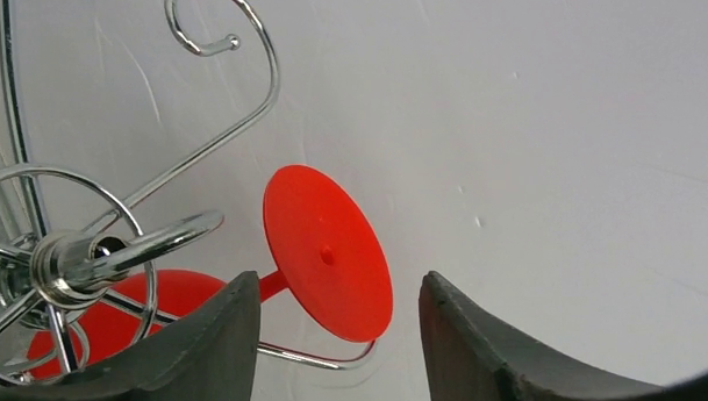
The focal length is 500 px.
**Question:** Checking: how far is the spot at <437, 115> from my camera right now? [centimeters] Tell me briefly.
**Answer:** Approximately 29.4 cm.

**Question:** What depth does the camera see the spot at <443, 215> at? [centimeters] Tell me briefly.
**Answer:** About 30.2 cm from the camera.

**Question:** Need depth of the spot at <626, 62> from the camera. [centimeters] Answer in a sentence.
**Answer:** The spot at <626, 62> sits about 24.9 cm away.

**Question:** The spot at <463, 188> vs the spot at <471, 387>, which is nearer the lens? Tell me briefly.
**Answer:** the spot at <471, 387>

**Question:** I'd like the distance from the camera to the spot at <565, 381>. [centimeters] Answer in a sentence.
**Answer:** The camera is 6.9 cm from the spot at <565, 381>.

**Question:** Depth reading at the spot at <546, 113>? [centimeters] Tell me briefly.
**Answer:** Approximately 26.8 cm.

